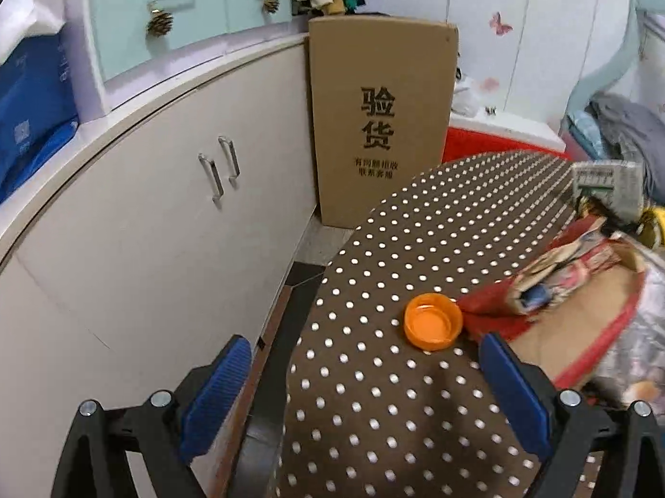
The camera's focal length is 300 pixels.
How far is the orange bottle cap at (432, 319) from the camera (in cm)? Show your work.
Real span ≈ 3.2 cm
Endpoints: (432, 292), (432, 352)
Apparent span = 352 - 292 = 60 px
Depth = focal length × real span / apparent span = 300 × 3.2 / 60 = 16.0 cm
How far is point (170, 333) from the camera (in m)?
0.425
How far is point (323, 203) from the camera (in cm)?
119.4
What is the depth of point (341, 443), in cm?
11.5
